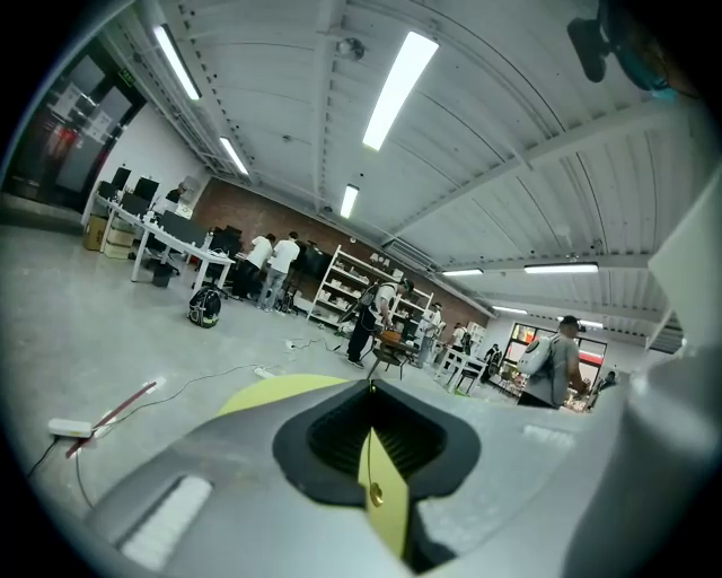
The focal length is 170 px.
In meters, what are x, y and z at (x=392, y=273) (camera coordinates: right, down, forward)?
(0.699, -0.498, 4.340)

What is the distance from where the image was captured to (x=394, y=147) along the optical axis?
1691mm

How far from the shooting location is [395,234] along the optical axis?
3.694 m

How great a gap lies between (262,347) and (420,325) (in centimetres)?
379.1

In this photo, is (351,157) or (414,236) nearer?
(351,157)

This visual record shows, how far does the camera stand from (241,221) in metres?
3.703

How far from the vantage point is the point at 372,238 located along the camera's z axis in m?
4.562

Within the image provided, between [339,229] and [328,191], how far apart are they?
1.134 meters

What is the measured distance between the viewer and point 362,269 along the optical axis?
171.88 inches

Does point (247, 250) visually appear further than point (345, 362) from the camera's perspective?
Yes

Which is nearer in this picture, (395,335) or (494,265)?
(395,335)

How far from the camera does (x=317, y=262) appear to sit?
13.572 feet

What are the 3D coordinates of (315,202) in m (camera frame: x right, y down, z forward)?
(-1.180, -2.153, 3.686)

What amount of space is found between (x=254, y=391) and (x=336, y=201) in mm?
4134

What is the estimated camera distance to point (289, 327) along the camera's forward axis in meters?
2.756

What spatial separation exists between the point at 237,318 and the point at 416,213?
340.7cm

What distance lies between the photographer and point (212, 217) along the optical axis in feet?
11.301
